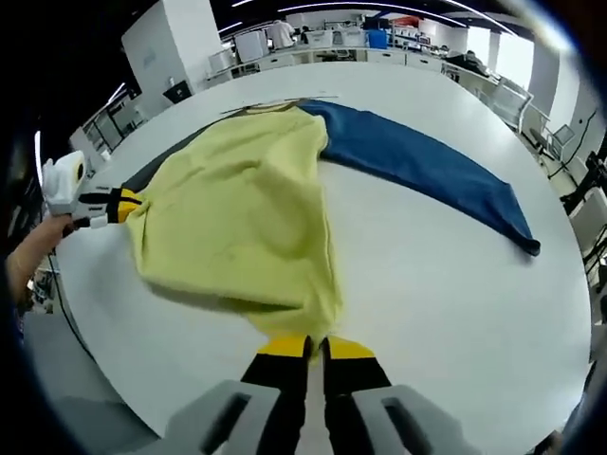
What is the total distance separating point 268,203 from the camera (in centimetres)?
16.7

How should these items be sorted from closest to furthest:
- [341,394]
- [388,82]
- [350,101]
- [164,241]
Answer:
[341,394]
[164,241]
[350,101]
[388,82]

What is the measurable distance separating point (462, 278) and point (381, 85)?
0.474 metres

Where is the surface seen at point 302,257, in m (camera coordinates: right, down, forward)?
(-0.008, 0.010, 0.141)

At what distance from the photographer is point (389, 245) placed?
143 mm

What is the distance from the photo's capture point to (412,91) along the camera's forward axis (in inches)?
13.03

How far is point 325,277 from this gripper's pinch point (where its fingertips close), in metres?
0.033

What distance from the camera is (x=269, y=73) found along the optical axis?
23.58 inches

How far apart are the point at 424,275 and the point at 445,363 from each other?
0.217 ft

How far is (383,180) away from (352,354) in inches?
6.13

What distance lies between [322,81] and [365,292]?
1.778 ft

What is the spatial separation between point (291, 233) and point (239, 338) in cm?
8.6

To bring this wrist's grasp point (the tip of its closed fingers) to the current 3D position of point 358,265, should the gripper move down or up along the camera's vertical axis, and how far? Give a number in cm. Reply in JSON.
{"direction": "up", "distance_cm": 3.9}

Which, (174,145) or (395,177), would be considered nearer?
(395,177)

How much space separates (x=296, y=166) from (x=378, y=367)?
0.549 feet

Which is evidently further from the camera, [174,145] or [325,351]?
[174,145]

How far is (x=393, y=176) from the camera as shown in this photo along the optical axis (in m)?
0.179

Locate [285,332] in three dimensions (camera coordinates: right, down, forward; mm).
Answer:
(-17, 57, 116)

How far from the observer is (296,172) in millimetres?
170

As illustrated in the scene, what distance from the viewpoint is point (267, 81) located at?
19.81 inches

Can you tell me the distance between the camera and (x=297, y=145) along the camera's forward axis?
0.620 feet

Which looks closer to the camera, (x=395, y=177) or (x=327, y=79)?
(x=395, y=177)

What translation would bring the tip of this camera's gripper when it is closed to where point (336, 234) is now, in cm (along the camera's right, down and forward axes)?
(0.6, -6.1, 2.5)

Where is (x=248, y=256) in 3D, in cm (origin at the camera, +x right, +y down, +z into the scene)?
(-5.0, 1.1, 14.8)

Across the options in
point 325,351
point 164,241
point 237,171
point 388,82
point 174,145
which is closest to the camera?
point 325,351

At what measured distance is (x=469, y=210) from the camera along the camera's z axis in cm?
14.7

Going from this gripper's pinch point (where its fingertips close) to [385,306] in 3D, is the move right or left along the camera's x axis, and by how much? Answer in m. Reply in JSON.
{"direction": "right", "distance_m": 0.036}
